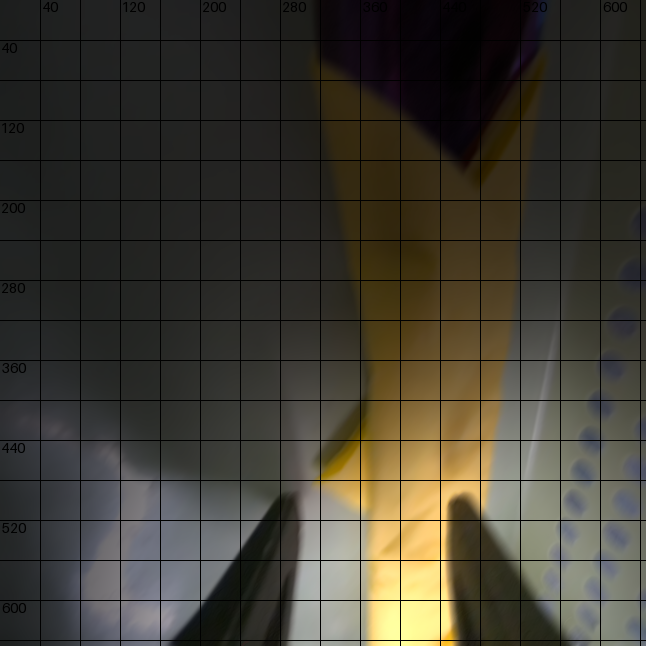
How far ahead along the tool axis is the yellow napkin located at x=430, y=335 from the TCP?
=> 0.8 centimetres
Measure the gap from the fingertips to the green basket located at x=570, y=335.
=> 9.2 centimetres
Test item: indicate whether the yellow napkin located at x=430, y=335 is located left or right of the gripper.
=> right
